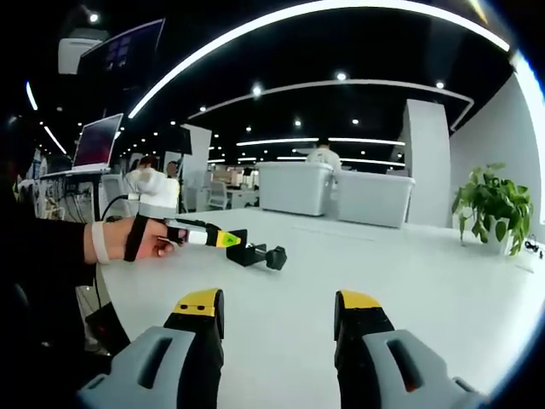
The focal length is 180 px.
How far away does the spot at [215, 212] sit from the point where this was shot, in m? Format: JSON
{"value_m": 0.826}

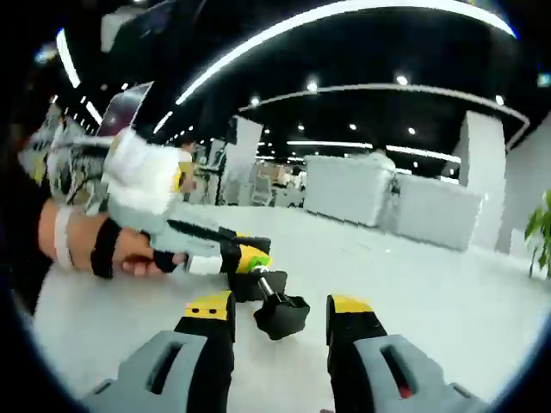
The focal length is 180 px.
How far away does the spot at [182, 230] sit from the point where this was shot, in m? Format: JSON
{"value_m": 0.162}

